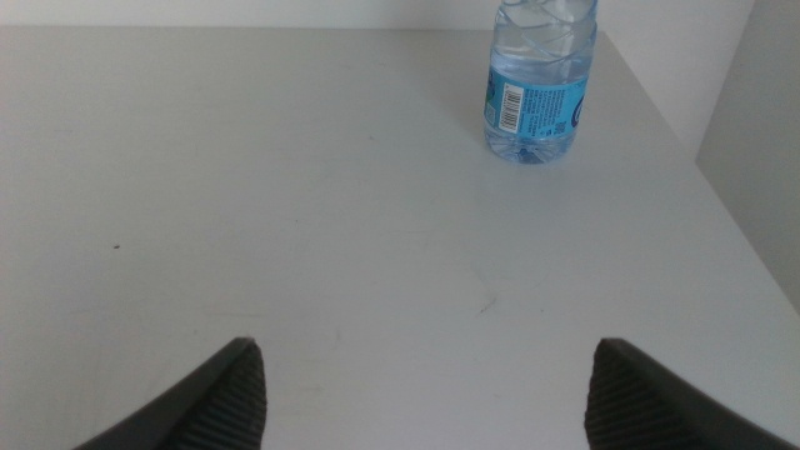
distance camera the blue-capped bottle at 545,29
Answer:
33.9cm
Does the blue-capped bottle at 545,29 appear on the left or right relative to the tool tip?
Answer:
right
